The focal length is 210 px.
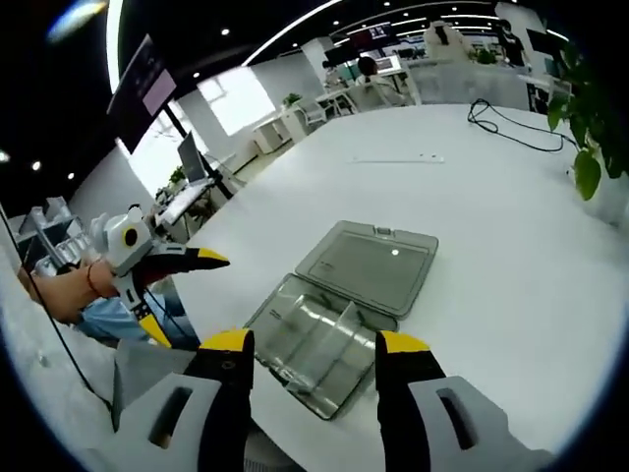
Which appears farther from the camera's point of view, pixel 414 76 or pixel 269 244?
pixel 414 76

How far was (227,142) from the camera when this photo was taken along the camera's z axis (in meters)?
4.393

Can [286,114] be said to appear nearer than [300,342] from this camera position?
No

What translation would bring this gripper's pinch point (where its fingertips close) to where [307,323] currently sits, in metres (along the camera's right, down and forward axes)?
(-0.015, 0.048, 0.135)

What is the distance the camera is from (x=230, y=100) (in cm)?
410.4

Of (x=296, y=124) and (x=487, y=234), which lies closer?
(x=487, y=234)

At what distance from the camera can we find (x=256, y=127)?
470.1cm

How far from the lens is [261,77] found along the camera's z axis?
4338 mm

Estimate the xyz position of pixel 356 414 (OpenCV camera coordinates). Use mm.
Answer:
(42, 177, 153)

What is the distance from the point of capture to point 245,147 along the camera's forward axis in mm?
4713

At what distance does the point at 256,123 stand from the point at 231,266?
17.904 feet

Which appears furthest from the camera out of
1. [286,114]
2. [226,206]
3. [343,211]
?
[286,114]

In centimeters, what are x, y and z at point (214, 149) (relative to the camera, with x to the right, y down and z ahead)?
(-242.1, -217.3, 425.7)

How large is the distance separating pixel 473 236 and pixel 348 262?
0.615ft

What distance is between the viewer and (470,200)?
0.275 meters

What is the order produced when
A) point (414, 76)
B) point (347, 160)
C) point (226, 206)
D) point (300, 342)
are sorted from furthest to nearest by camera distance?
point (414, 76) > point (226, 206) > point (347, 160) > point (300, 342)

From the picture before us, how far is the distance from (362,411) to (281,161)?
0.894 m

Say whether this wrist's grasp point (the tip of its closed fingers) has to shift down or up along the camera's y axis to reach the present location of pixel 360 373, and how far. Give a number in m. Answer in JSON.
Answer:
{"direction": "down", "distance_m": 0.080}

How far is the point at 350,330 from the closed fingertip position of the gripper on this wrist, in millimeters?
109

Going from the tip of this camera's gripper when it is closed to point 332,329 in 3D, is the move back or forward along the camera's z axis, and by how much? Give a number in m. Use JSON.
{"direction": "forward", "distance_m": 0.063}

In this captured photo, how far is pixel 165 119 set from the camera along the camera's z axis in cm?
323.1

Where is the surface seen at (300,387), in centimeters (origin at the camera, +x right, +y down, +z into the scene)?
(-1.5, 15.0, 17.2)

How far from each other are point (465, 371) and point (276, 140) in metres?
5.199

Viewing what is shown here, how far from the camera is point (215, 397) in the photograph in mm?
41

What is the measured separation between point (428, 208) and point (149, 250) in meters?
0.438

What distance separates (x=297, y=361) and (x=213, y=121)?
17.840 feet

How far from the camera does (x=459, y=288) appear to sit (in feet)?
0.653
